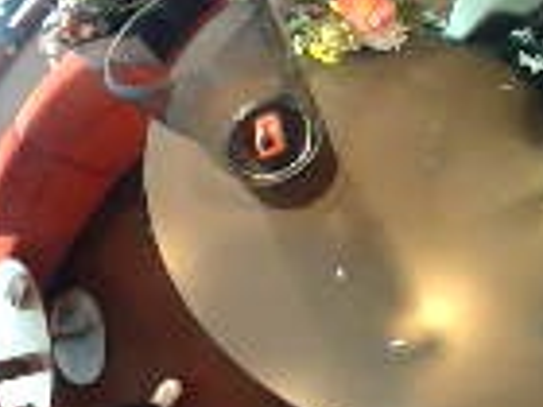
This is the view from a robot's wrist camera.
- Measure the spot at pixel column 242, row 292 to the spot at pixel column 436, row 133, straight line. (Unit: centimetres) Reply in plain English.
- Going straight from the spot at pixel column 242, row 292 to the spot at pixel column 436, row 133 covers 33.0 centimetres.
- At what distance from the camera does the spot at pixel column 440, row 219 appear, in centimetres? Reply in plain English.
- Seen from the camera, the spot at pixel column 440, row 219 lies at a depth of 33.5 centimetres.
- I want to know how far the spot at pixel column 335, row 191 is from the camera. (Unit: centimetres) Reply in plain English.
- From the lens, the spot at pixel column 335, row 191 is about 38.7 centimetres away.
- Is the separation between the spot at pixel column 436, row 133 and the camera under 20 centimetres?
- No
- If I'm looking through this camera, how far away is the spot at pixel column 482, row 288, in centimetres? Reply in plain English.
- The depth of the spot at pixel column 482, row 288 is 29.1 centimetres.
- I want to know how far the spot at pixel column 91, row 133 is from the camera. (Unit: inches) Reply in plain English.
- The camera is separated from the spot at pixel column 91, row 133 by 49.3 inches.
